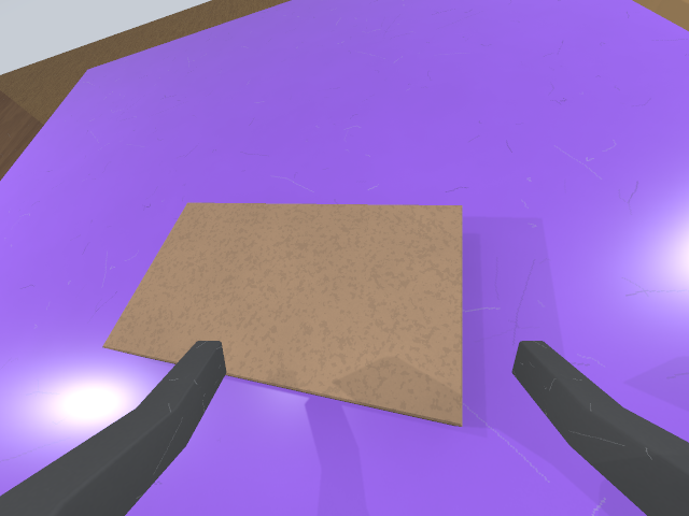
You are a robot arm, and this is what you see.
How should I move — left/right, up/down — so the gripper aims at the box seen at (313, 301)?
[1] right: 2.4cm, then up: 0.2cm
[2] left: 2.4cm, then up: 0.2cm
2
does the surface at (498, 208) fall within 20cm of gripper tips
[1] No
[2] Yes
2
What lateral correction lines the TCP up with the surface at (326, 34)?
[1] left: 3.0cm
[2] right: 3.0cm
1
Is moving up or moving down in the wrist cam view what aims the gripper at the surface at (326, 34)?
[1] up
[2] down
1
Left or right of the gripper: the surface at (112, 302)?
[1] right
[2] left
2
